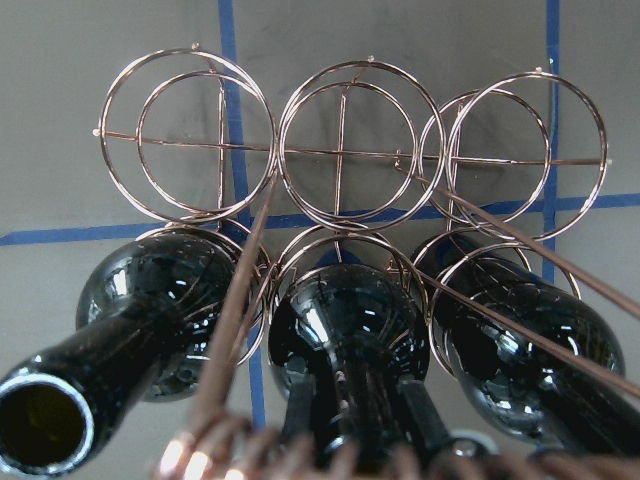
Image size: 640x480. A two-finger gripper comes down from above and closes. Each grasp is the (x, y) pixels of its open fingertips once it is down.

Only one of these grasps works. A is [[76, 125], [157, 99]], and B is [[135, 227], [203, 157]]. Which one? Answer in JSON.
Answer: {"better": "A", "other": "misses"}

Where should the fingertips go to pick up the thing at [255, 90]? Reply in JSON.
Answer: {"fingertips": [[157, 19], [213, 109]]}

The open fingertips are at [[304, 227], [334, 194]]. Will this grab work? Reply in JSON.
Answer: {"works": true}

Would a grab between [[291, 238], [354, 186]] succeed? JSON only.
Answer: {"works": true}

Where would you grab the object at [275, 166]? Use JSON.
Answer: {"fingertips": [[291, 217], [324, 190]]}

